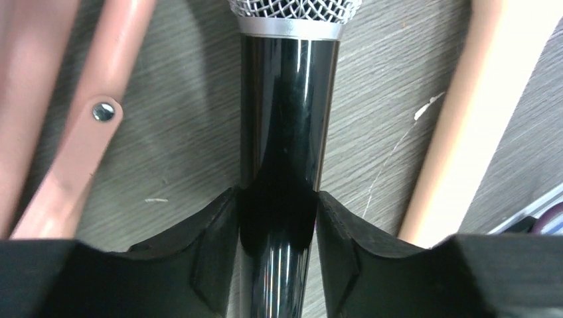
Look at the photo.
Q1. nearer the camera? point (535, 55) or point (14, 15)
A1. Point (14, 15).

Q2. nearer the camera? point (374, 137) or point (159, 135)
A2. Point (159, 135).

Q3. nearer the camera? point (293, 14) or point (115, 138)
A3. Point (293, 14).

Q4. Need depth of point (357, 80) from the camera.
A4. 6.1 inches.

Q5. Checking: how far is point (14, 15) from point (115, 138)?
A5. 2.4 inches.

